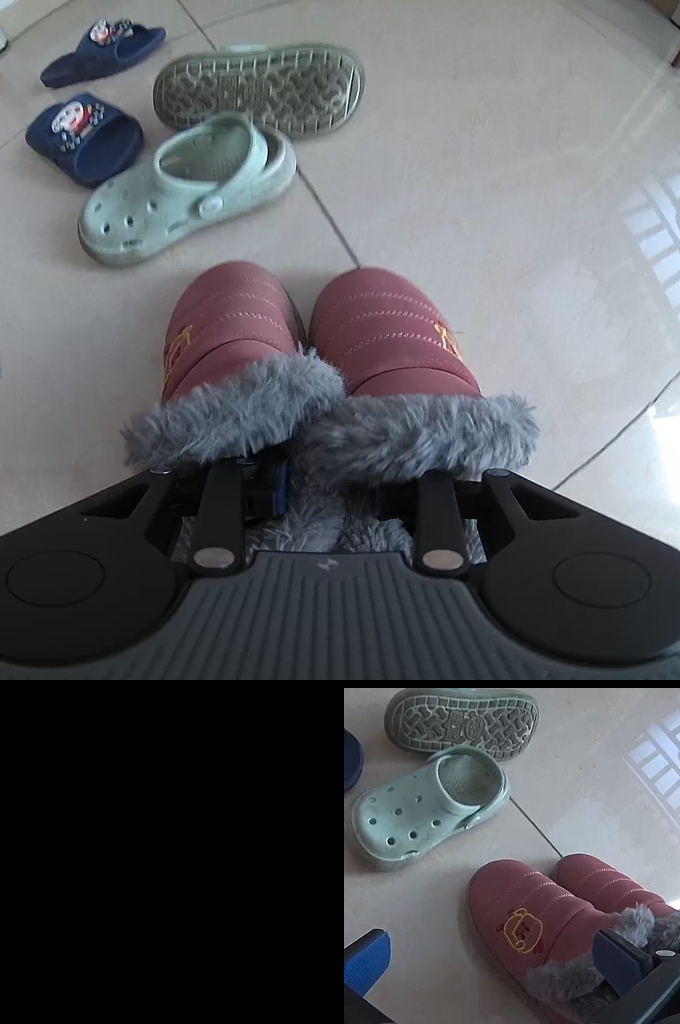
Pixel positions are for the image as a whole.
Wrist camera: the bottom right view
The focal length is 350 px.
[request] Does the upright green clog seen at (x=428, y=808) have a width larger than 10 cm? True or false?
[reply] false
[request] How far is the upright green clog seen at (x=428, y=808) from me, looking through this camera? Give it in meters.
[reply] Around 0.285 m.
